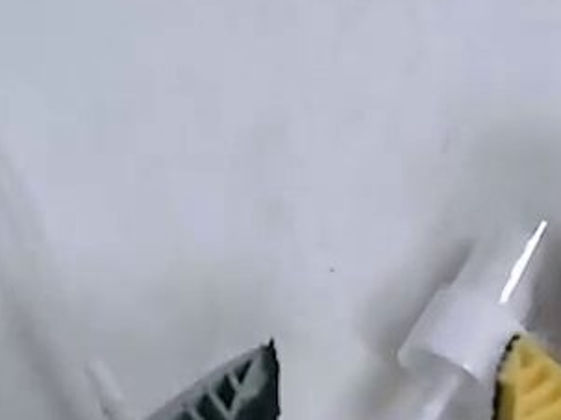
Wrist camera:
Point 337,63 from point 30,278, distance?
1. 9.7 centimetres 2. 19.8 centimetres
1
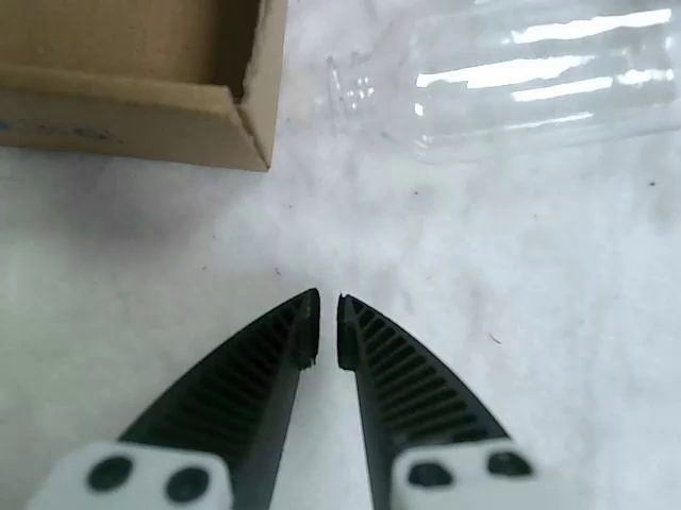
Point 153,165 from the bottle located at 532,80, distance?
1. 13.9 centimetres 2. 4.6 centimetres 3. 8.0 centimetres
1
